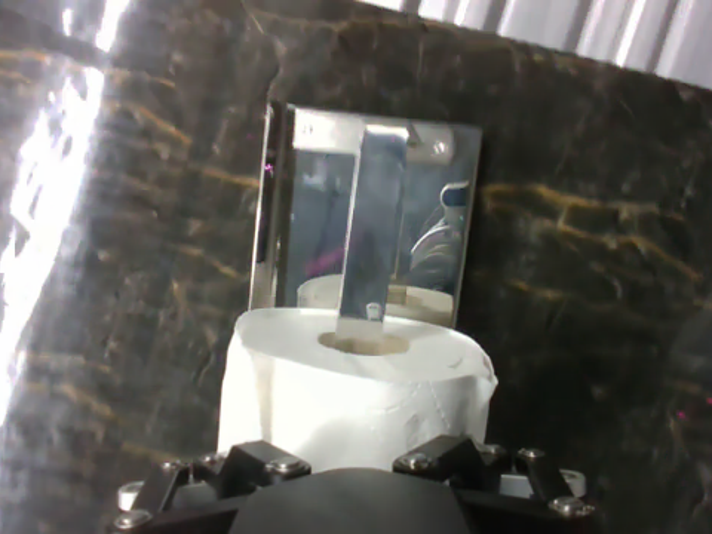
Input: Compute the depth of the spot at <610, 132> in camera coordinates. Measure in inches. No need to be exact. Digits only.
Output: 13
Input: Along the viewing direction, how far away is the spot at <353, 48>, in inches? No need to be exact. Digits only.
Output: 13
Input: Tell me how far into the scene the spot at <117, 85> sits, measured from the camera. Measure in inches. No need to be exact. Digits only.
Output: 13
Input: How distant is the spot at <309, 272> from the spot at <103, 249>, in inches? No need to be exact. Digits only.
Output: 4
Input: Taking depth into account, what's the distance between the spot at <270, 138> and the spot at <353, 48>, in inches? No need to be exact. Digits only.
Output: 2
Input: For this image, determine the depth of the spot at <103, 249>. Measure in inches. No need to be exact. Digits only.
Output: 13
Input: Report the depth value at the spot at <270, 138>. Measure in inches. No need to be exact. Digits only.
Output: 13
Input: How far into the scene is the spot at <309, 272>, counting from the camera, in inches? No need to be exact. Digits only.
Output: 13
